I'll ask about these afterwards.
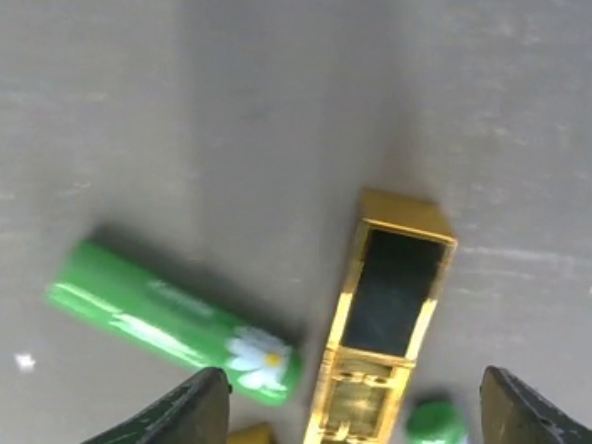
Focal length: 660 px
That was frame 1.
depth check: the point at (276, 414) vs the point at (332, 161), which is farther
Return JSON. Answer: {"answer": "point at (276, 414)"}
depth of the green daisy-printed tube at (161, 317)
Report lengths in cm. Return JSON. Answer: {"answer_cm": 17}
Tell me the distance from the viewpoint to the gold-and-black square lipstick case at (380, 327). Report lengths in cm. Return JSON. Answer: {"answer_cm": 17}
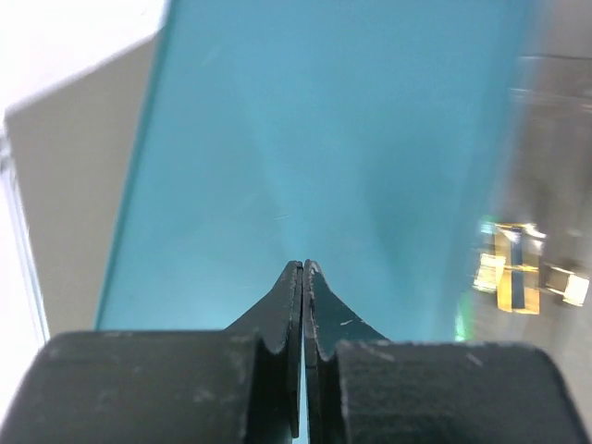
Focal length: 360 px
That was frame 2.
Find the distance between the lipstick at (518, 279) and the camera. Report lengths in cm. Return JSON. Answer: {"answer_cm": 33}
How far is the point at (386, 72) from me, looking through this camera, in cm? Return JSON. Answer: {"answer_cm": 21}
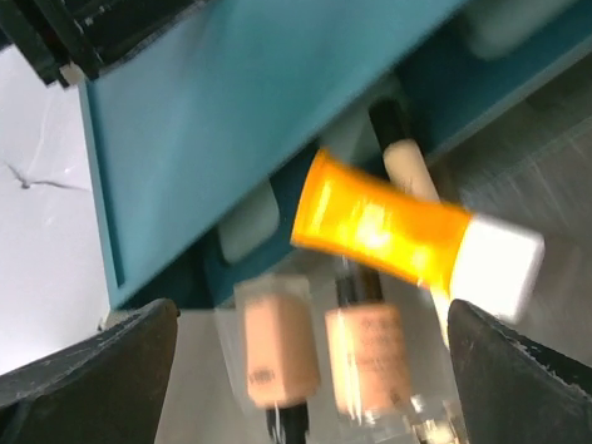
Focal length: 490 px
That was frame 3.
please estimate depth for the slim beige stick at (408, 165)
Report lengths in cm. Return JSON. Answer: {"answer_cm": 24}
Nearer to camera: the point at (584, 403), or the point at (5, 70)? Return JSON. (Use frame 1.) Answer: {"answer": "point at (5, 70)"}
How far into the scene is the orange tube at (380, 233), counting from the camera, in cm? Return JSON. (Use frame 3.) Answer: {"answer_cm": 22}
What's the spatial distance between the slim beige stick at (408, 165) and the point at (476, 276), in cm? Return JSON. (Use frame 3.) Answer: {"answer_cm": 7}
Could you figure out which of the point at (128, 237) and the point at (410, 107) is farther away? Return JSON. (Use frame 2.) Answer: {"answer": "point at (128, 237)"}
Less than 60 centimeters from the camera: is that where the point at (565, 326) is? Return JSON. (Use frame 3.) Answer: {"answer": true}
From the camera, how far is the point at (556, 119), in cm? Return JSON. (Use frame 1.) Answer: {"answer_cm": 17}
